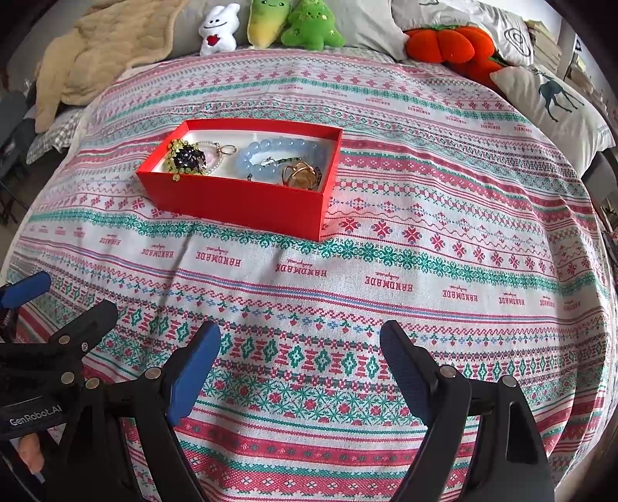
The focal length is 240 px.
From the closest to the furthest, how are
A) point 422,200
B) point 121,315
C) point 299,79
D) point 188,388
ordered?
point 188,388, point 121,315, point 422,200, point 299,79

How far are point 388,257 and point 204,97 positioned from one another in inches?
16.62

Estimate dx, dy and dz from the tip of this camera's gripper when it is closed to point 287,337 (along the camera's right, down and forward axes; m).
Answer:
(-0.012, 0.018, 0.035)

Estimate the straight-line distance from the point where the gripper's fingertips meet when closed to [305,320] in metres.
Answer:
0.04

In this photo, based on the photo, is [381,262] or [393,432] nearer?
[393,432]

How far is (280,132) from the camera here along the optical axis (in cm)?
21.6

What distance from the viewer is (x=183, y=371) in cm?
7.1

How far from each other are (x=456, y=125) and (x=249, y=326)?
0.43m

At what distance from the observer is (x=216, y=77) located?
1.134 ft

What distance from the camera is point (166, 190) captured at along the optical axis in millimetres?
191

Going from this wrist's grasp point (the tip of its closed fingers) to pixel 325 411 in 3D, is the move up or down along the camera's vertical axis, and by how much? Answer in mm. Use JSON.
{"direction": "down", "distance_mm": 61}

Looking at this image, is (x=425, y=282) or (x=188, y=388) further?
(x=425, y=282)

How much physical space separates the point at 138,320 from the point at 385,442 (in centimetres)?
21.6

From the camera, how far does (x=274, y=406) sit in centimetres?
13.1

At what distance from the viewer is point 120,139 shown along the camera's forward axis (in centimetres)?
29.4

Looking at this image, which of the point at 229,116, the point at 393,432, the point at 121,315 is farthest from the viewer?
the point at 229,116

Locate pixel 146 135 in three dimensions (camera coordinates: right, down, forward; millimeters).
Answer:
(-252, -204, 284)

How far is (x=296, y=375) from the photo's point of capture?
0.15 metres

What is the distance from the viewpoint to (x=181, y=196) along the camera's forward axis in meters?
0.20

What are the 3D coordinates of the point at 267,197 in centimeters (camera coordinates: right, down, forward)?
(-2.6, -4.7, 17.0)

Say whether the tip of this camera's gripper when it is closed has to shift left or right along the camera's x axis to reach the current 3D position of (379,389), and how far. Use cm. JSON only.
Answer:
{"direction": "right", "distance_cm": 5.3}

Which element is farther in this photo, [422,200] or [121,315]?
[422,200]

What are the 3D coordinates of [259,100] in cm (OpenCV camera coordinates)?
(-6.5, -24.4, 29.7)

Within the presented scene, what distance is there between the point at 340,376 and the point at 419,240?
0.443 ft

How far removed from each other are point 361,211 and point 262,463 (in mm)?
224

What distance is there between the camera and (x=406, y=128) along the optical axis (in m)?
0.29

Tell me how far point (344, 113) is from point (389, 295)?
270 millimetres
